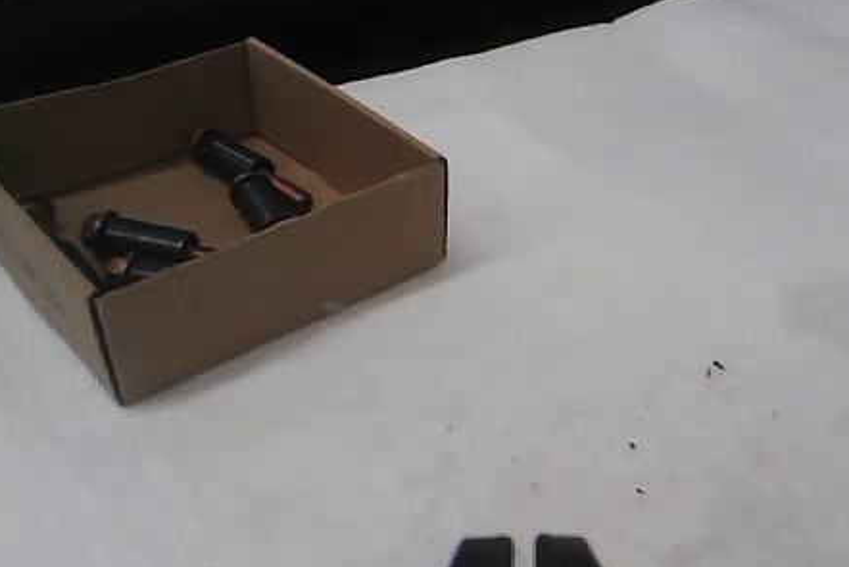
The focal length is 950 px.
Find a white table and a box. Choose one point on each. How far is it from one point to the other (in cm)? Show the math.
White table: at (817, 508), depth: about 31.6 cm
Box: at (262, 285), depth: about 34.5 cm
Difference in the image plane: about 20.7 cm
Depth difference = 34.5 - 31.6 = 2.9 cm
Distance = sqrt(difference in the image plane^2 + depth difference^2) = sqrt(20.7^2 + 2.9^2) = 20.9 cm
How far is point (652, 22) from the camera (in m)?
0.642
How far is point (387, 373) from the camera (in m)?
0.354
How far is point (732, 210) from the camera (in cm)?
46.2
